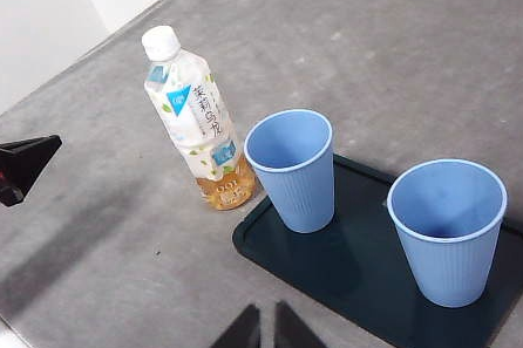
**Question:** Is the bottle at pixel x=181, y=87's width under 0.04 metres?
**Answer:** no

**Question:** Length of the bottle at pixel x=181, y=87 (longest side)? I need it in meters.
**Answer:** 0.210

